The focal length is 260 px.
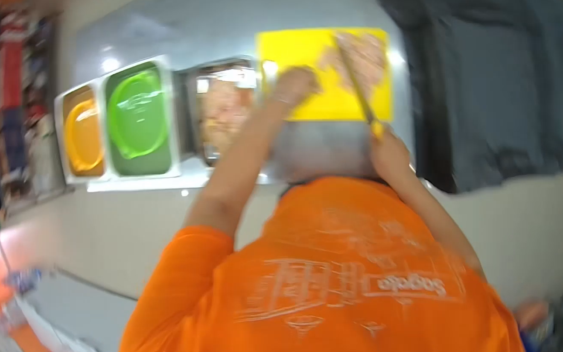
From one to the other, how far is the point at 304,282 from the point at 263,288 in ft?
0.14

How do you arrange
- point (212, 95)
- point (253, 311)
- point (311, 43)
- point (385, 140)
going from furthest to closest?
1. point (212, 95)
2. point (311, 43)
3. point (385, 140)
4. point (253, 311)

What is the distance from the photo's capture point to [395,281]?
0.773 ft

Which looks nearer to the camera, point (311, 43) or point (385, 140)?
point (385, 140)

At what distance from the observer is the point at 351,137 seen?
64.6 cm

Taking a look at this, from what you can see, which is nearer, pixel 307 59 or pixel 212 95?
pixel 307 59

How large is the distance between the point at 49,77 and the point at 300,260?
8.479 feet

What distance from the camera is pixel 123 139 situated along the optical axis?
65.4 cm

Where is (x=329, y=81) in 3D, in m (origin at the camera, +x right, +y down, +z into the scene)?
(0.124, -0.235, 0.623)

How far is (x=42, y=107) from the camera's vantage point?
5.202ft

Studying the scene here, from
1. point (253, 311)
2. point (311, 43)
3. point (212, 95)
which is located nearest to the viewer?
point (253, 311)

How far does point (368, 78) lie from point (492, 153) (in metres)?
0.37

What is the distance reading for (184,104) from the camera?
0.71 meters

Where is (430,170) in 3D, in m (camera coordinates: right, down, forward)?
(0.385, -0.009, 0.595)

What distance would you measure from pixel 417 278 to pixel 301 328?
0.13m

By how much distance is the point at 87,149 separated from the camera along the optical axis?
682 mm

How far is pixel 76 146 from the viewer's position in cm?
69.2

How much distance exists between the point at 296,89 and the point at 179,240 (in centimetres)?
40.2

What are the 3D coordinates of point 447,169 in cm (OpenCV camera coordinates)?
(39.0, -1.0, 52.3)

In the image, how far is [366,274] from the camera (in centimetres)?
25.5

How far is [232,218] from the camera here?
0.45 meters

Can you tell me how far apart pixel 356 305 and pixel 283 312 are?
0.07 metres
